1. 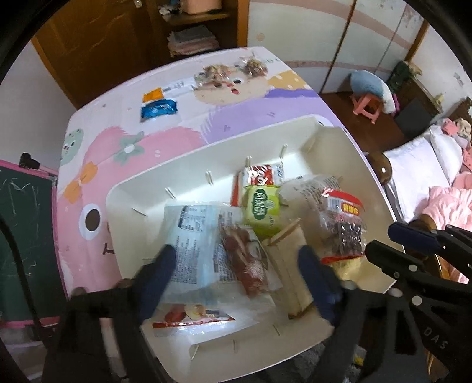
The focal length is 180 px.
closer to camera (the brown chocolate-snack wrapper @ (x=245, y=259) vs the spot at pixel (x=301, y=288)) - The brown chocolate-snack wrapper @ (x=245, y=259)
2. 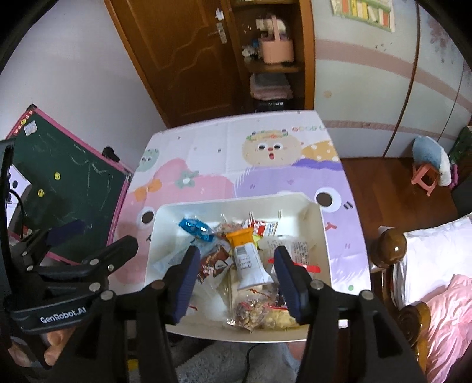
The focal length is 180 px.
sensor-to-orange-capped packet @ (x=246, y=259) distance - 276 millimeters
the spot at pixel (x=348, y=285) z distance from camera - 278 millimeters
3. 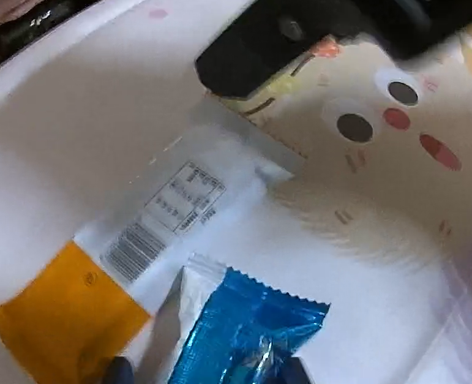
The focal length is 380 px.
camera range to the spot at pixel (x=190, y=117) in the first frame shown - 316 millimeters
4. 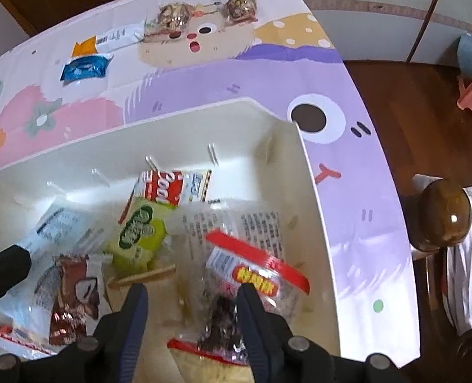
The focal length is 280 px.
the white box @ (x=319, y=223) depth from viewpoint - 172 millimeters
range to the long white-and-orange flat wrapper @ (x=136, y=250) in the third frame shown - 131 millimeters
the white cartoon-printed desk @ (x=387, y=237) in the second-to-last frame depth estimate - 143 millimeters
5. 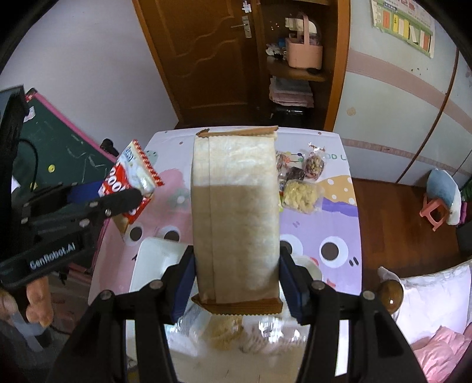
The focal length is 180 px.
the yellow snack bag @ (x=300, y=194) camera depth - 369 millimeters
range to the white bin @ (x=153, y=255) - 323 millimeters
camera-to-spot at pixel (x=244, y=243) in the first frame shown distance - 173 millimeters
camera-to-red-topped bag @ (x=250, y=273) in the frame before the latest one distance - 179 millimeters
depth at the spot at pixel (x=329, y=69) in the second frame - 646 millimeters
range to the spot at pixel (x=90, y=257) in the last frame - 77 millimeters
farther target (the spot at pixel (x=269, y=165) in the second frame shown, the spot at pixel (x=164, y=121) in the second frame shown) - The spot at pixel (x=164, y=121) in the second frame shown
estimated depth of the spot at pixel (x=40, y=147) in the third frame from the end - 166 millimeters
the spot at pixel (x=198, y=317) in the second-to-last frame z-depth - 185 millimeters
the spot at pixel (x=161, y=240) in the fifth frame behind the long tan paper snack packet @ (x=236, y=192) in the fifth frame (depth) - 190 millimeters
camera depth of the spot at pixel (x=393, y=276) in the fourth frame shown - 237 millimeters
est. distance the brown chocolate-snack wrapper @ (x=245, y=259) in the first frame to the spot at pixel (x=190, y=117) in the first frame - 279 millimeters
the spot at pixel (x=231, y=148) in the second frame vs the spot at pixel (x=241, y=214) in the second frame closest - The spot at pixel (x=241, y=214) in the second frame
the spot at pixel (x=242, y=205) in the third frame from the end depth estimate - 148 millimeters
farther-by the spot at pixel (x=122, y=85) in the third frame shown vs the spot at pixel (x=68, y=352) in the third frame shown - 73 millimeters
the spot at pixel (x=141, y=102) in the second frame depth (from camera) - 1245 millimeters
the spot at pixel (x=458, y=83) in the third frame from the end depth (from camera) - 193 millimeters
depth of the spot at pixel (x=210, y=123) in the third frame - 168 millimeters
